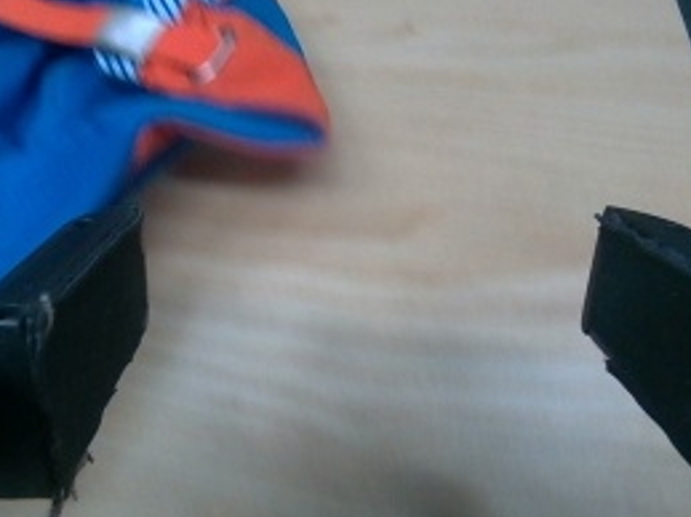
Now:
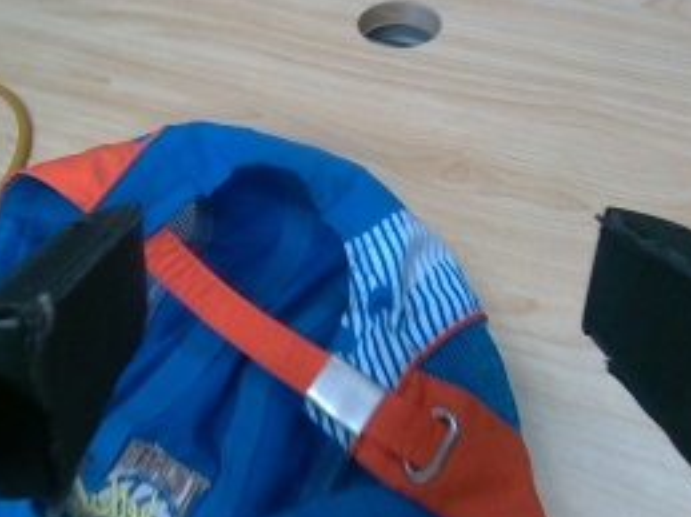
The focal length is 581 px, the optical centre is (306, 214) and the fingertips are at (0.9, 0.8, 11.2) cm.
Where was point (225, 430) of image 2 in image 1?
[29, 120]
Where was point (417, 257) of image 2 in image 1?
out of view
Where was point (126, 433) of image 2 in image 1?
out of view
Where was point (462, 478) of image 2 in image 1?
[244, 68]
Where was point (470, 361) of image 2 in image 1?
[252, 4]
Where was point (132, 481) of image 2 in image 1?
out of view
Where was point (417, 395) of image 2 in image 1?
[198, 20]
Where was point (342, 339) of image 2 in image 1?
out of view
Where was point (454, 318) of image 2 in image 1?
out of view
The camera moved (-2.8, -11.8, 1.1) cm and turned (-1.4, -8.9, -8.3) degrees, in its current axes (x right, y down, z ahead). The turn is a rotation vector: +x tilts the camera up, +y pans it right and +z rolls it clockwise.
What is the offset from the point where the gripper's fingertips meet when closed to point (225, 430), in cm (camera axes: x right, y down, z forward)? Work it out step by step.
Match in image 1: (29, 120)
Lens distortion: small
Corrected for the turn = (29, 120) rotated by (1.4, 8.9, 8.3) degrees = (148, 80)
Parallax in y = 80 - 430 = -350 px
Pixels from centre = 80 - 214 = -134 px
Depth = (focal length · move down - pixels from centre · move ahead) / parallax = (581 · (-11.8) - (-134) · 1.1) / (-350) = (-6855.8 - (-147.4)) / (-350) = -6708.4 / (-350) = 19.2 cm
Right of the camera = (x - centre x) · depth / focal length = (225 - 306) · 19.2 / 581 = -2.7 cm
Down from the camera = (y - centre y) · depth / focal length = (430 - 214) · 19.2 / 581 = 7.1 cm
Offset = (right, down, depth) - fingertips = (-2.7, 7.1, 19.2) - (0.9, 0.8, 11.2) = (-3.6, 6.3, 8.0) cm
Is that point where the fingertips would close? no
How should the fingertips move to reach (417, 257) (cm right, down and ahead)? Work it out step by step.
Match in image 1: out of view, so can't triangulate
Depth ≈ 19.3 cm
Right of the camera = (x - centre x) · depth / focal length = (417 - 306) · 19.3 / 581 = 3.7 cm
Down from the camera = (y - centre y) · depth / focal length = (257 - 214) · 19.3 / 581 = 1.4 cm
Offset = (right, down, depth) - fingertips = (3.7, 1.4, 19.3) - (0.9, 0.8, 11.2) = (2.8, 0.6, 8.1) cm
Is that point where the fingertips would close? no
